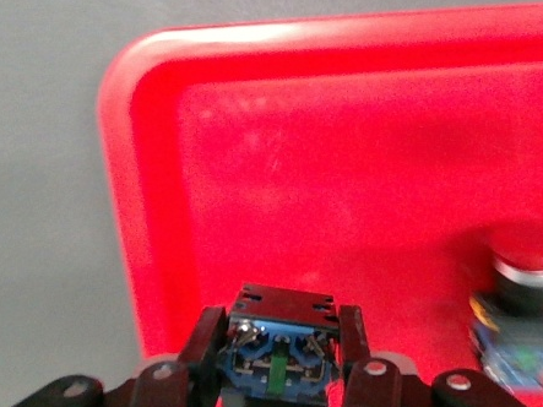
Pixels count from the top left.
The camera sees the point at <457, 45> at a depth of 0.19 m.
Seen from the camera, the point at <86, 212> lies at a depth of 0.25 m.
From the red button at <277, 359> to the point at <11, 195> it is 0.18 m.
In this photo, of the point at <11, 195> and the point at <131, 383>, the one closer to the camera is the point at <131, 383>.
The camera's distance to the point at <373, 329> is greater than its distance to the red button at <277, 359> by 0.11 m.
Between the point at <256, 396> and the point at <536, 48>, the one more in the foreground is the point at <256, 396>.
